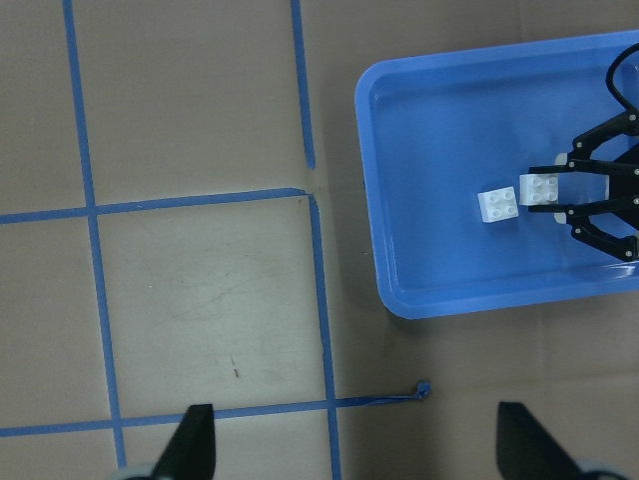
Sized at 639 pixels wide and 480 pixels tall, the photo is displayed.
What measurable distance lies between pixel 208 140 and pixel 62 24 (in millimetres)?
195

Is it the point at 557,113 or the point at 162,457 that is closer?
the point at 162,457

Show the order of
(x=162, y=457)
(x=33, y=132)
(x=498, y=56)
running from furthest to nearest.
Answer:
(x=33, y=132), (x=498, y=56), (x=162, y=457)

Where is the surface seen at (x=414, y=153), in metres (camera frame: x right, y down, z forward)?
(0.100, -0.095, 0.497)

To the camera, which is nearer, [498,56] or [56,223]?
[498,56]

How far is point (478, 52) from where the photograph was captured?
1.507ft

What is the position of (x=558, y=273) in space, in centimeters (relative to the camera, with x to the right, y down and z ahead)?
(25.8, 3.4, 50.4)

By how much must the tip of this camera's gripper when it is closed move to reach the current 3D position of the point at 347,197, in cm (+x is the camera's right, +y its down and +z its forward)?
(1.6, -10.6, 34.1)

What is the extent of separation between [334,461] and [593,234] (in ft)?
1.180

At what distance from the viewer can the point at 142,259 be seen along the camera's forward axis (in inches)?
19.86

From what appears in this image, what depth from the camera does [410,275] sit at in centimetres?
50.6

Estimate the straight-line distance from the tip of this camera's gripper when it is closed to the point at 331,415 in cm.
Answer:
38.2

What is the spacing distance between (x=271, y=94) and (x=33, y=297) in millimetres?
341

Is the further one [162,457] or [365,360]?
[365,360]

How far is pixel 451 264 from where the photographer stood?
1.657ft

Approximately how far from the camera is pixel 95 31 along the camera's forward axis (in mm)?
488

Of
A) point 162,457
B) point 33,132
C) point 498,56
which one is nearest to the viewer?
point 162,457

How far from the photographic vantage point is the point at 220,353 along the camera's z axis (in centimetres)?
51.2

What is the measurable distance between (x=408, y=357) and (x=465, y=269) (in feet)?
0.379

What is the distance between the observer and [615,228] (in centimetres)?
50.0

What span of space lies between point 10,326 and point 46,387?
0.078 meters

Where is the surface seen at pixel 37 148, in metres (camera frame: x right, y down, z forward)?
(-0.305, -0.100, 0.496)

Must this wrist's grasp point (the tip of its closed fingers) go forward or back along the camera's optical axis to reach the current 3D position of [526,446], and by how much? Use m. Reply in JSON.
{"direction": "back", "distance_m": 0.036}

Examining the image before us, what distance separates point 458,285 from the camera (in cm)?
50.6

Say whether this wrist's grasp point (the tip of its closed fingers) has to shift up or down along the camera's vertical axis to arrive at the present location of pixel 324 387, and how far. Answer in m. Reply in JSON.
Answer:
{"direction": "down", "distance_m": 0.104}

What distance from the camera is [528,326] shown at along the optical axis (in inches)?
20.13

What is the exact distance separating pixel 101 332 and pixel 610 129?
1.794 ft
